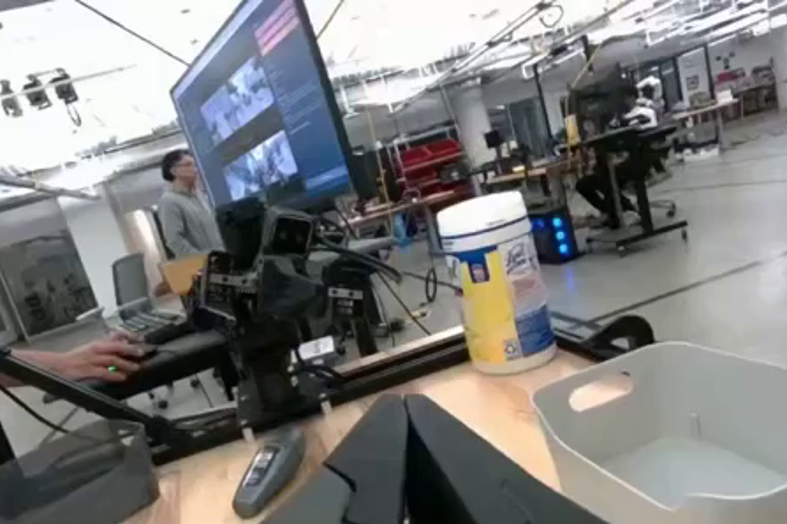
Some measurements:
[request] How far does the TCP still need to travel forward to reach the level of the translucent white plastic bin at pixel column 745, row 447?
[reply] 0.254 meters.
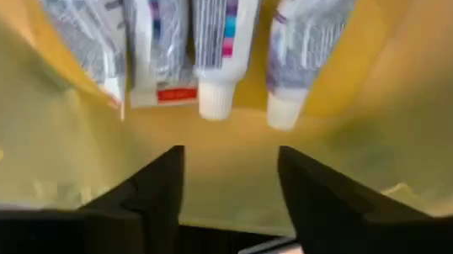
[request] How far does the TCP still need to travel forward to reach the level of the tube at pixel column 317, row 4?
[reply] 0.007 meters.
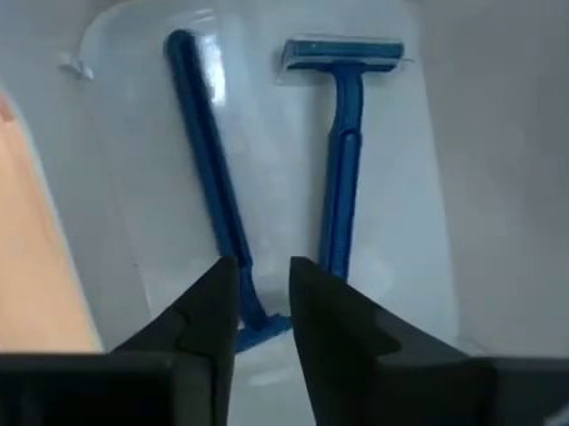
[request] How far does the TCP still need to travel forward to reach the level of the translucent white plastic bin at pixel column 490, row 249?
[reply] 0.037 meters.
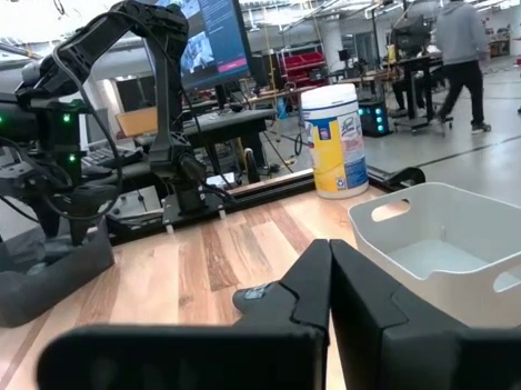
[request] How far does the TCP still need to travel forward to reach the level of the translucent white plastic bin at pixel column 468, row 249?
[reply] 0.290 meters.
